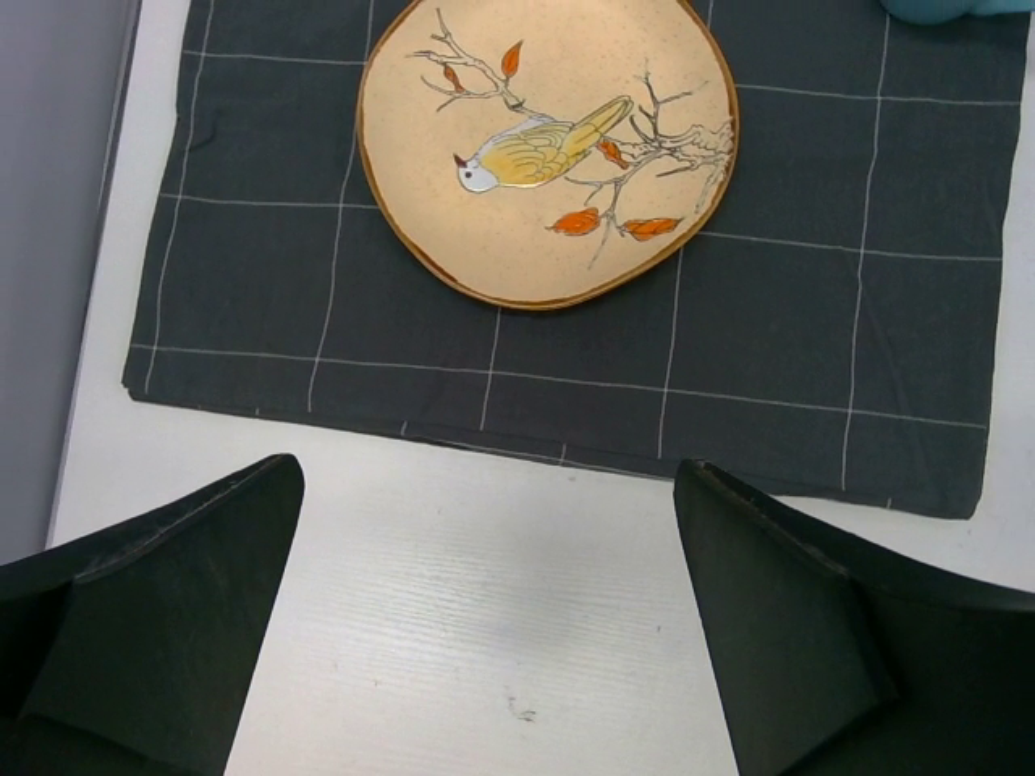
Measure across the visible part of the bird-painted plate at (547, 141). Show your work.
Actual span ≈ 19.7 cm
Edges: (361, 154), (735, 154)
Span in the image = 735 - 361 = 374 px
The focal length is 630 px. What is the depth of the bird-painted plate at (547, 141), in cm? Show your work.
Distance = focal length * actual span / span in the image = 630 * 19.7 / 374 = 33.2 cm
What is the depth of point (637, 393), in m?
0.341
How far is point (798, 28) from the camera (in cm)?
34.9
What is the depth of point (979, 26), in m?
0.342
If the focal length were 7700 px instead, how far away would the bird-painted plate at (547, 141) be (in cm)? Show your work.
Distance = focal length * actual span / span in the image = 7700 * 19.7 / 374 = 405.6 cm
